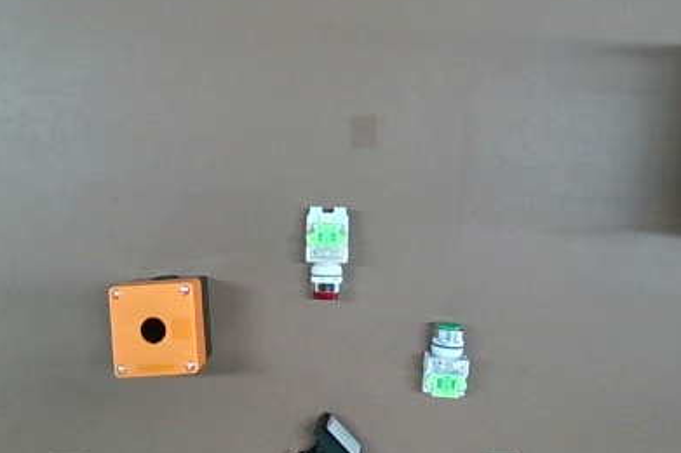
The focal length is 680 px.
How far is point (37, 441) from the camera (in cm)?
62.6
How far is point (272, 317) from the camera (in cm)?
62.3
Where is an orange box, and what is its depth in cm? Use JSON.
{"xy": [159, 316], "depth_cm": 56.2}
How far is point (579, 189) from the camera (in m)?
0.619
